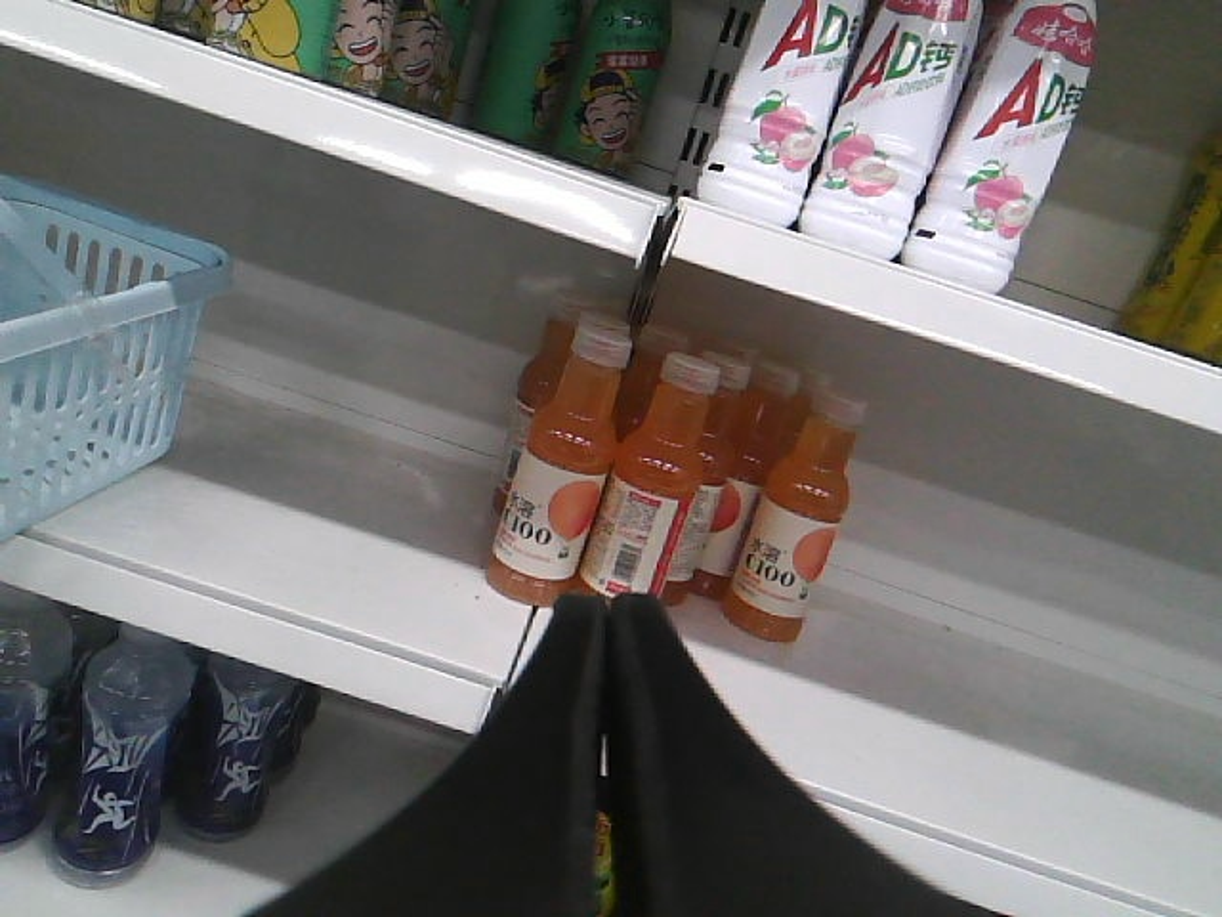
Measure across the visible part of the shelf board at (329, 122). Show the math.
True size ≈ 3.1 cm
Edge pixels: (320, 149), (341, 90)
Apparent size = √((341 - 320)² + (149 - 90)²) = 63 px
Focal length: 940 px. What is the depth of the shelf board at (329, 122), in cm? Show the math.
Depth = focal length × true size / apparent size = 940 × 3.1 / 63 = 46.3 cm
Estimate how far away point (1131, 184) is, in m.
0.770
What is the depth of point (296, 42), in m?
0.515
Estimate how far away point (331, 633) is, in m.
0.561
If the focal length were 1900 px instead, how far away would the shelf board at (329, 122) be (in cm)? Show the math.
Depth = focal length × true size / apparent size = 1900 × 3.1 / 63 = 93.5 cm
